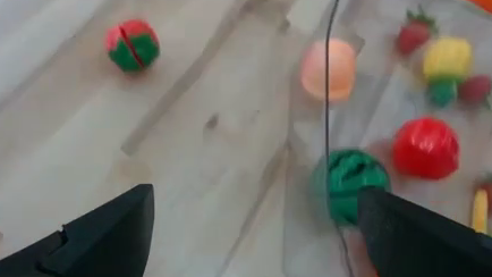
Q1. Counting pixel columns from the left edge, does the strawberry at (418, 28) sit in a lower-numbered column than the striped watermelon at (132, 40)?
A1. No.

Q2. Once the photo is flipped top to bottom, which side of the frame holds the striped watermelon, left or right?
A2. Left.

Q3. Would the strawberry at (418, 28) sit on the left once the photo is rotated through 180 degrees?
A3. Yes.

